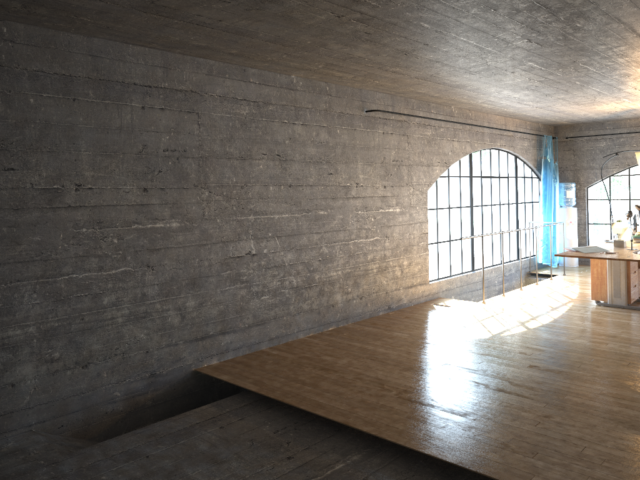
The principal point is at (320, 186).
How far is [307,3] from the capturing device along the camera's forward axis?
3253mm

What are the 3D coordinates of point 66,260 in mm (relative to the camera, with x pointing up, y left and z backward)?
(-500, 1701, -3702)

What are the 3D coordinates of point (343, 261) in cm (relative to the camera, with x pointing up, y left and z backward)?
(-79, -24, -577)

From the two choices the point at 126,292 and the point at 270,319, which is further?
the point at 270,319

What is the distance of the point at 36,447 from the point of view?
10.7 ft

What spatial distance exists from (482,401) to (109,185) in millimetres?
2955

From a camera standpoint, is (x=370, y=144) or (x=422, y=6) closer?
(x=422, y=6)

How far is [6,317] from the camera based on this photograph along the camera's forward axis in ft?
11.2

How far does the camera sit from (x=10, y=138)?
3.47 m

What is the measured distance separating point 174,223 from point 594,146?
808 cm

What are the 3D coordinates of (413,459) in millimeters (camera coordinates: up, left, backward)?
(-1503, -515, -3042)

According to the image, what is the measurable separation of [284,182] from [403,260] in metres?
2.13

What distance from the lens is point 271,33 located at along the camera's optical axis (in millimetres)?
3856

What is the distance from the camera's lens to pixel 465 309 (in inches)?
253

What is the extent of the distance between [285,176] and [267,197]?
0.99ft

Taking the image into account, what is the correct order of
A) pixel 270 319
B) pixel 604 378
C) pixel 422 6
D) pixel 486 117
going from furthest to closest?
pixel 486 117
pixel 270 319
pixel 604 378
pixel 422 6

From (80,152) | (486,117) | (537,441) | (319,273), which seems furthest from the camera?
(486,117)

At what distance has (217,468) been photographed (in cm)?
298

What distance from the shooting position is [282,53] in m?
4.42

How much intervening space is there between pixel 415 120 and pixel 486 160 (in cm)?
2974

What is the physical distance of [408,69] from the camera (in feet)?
16.7

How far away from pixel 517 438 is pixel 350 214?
309 centimetres

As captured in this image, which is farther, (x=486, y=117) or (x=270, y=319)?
(x=486, y=117)
